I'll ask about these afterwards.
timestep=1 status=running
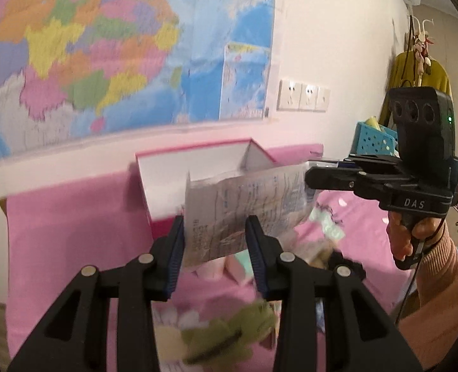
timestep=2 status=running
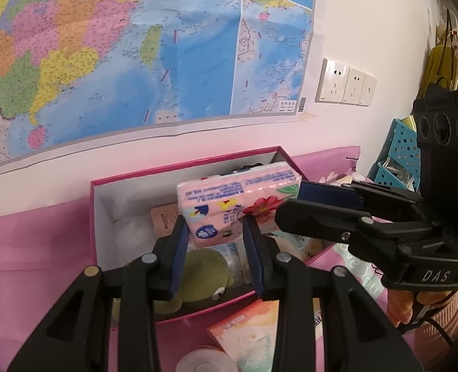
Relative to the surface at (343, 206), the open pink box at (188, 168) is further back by 0.130 meters.
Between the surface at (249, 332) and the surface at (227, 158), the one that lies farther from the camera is the surface at (227, 158).
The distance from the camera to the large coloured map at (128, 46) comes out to 0.144 meters.
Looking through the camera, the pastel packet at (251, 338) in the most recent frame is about 0.147 meters away.
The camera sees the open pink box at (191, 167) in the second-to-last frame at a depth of 0.441 meters.
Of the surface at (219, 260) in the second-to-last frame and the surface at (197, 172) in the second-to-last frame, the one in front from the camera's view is the surface at (219, 260) in the second-to-last frame.
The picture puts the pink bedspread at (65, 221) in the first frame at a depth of 0.307 meters.
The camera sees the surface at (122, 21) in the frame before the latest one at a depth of 0.213 meters.
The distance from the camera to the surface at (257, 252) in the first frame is 0.093 meters.
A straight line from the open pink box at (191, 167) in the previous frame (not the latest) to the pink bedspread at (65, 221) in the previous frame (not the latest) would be 0.325 meters long.
